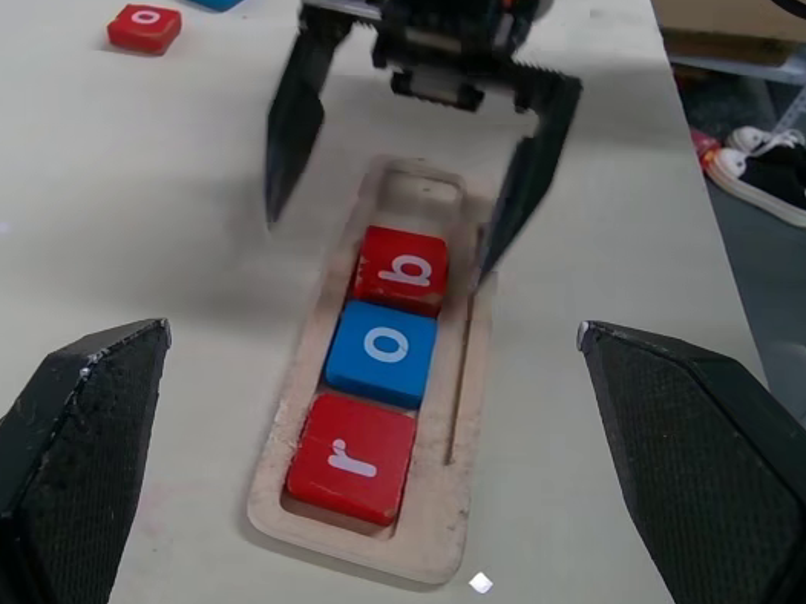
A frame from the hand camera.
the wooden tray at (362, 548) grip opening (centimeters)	6.2
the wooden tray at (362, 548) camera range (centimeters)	16.1
